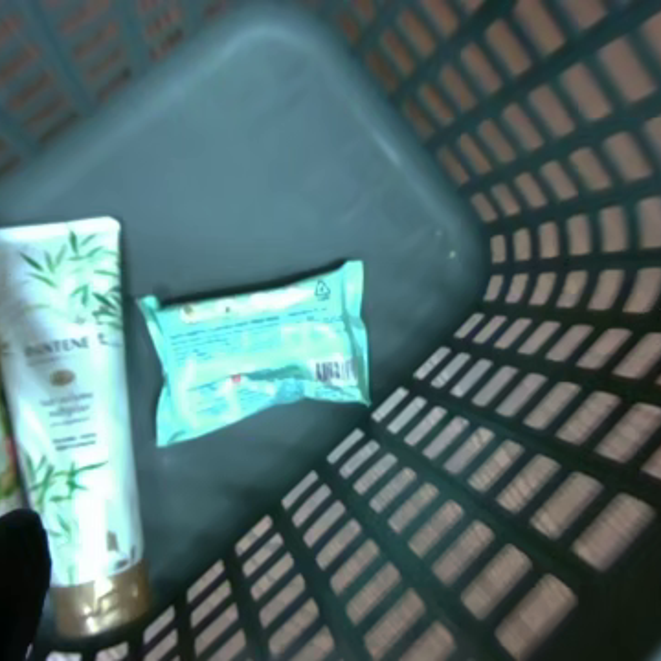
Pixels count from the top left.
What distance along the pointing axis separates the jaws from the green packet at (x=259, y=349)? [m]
0.229 m
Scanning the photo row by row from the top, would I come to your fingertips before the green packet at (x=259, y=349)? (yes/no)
no
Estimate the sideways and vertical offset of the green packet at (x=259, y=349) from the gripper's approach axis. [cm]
4.8 cm to the left and 8.6 cm down
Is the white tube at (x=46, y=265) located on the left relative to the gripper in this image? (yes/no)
yes
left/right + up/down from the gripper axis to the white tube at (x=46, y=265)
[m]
0.157 m to the left and 0.034 m down
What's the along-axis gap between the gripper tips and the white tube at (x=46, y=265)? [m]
0.225 m
